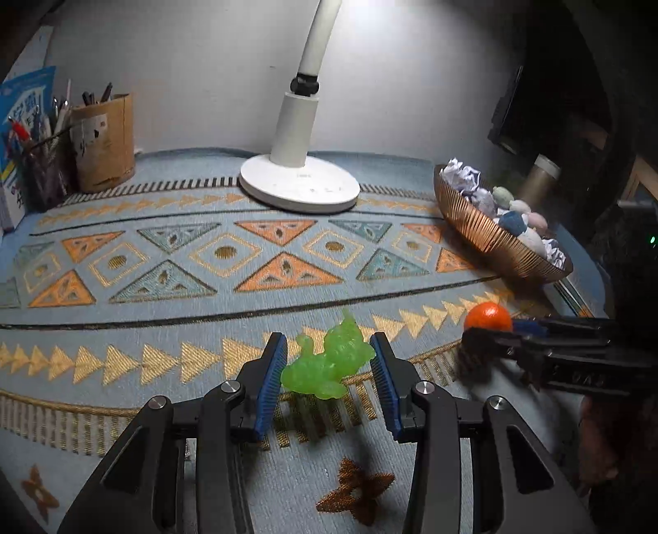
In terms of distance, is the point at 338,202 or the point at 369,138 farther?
the point at 369,138

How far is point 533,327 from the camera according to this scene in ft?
0.460

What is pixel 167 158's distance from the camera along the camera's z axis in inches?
11.81

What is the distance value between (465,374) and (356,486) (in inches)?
4.68

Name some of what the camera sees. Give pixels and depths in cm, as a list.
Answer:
- green toy (327,364): 10.2 cm
- patterned cloth (165,230): 19.9 cm
- white desk lamp (302,164): 32.8 cm

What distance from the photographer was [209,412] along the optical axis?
2.43 inches

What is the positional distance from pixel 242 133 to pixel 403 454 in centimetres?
42.5

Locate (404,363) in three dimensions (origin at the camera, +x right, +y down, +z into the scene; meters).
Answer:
(0.030, 0.035, 0.091)

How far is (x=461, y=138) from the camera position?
0.452m

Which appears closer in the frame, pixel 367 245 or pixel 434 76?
pixel 367 245

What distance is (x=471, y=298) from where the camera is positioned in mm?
237

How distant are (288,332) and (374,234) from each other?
0.160 m

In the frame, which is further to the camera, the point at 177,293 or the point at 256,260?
the point at 256,260

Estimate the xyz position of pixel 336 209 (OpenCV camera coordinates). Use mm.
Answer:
(12, -74, 280)

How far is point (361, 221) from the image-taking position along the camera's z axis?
289 mm

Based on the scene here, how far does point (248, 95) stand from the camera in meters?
0.290

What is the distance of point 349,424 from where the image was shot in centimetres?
12.4

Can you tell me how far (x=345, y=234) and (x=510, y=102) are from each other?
429 millimetres
